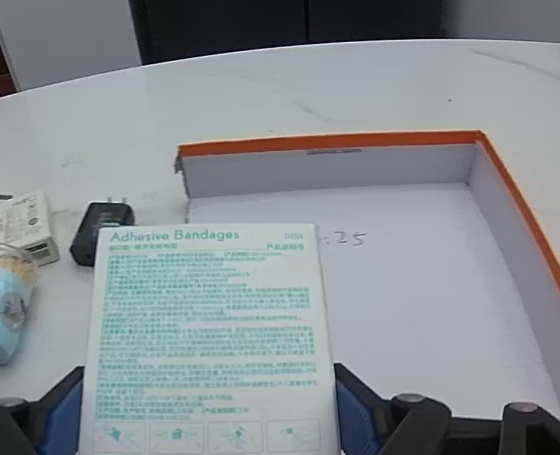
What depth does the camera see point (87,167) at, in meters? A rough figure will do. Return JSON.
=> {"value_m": 0.43}
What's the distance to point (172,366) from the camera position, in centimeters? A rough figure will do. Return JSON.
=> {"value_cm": 12}
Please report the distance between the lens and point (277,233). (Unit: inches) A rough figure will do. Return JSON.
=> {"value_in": 6}
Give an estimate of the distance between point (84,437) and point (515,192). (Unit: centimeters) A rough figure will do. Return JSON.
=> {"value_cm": 31}
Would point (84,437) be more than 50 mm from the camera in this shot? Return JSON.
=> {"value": true}
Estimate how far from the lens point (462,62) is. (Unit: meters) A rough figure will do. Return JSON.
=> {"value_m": 0.55}
